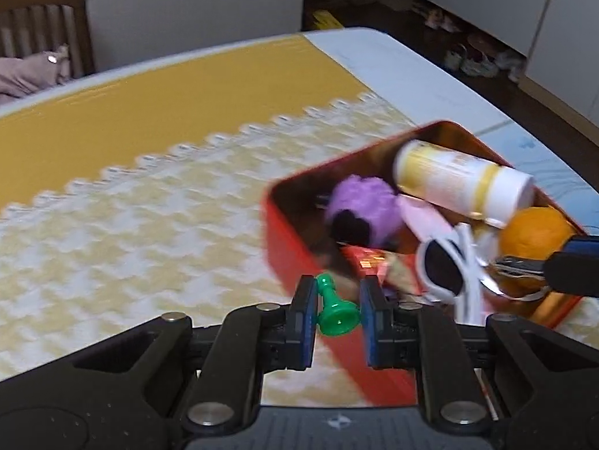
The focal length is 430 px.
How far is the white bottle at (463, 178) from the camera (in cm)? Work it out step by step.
Physical size ≈ 4.4 cm
Opposite edges: (452, 211), (472, 156)
Size in pixels = √((472 − 452)² + (211 − 156)²) = 59 px
Depth = focal length × physical size / size in pixels = 430 × 4.4 / 59 = 32.1 cm
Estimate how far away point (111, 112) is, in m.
0.413
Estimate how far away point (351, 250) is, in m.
0.268
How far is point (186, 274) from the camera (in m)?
0.293
